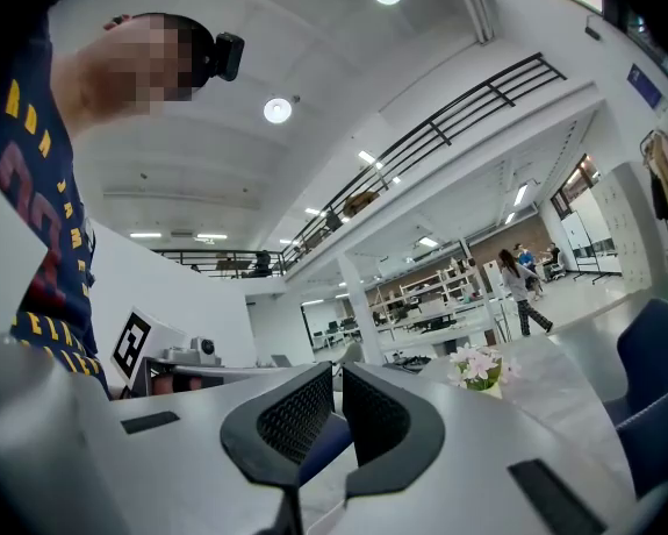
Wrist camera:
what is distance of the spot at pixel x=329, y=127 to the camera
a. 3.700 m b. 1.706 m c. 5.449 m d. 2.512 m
a. 3.700 m
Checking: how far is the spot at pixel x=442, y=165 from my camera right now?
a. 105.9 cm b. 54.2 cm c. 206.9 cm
c. 206.9 cm
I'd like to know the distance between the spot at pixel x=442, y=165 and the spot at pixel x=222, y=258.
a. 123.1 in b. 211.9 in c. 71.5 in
b. 211.9 in
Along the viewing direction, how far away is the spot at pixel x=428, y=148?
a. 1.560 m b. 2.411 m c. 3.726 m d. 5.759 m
b. 2.411 m
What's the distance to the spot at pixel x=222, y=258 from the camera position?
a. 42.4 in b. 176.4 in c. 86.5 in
b. 176.4 in
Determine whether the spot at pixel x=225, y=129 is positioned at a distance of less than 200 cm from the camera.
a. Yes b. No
b. No
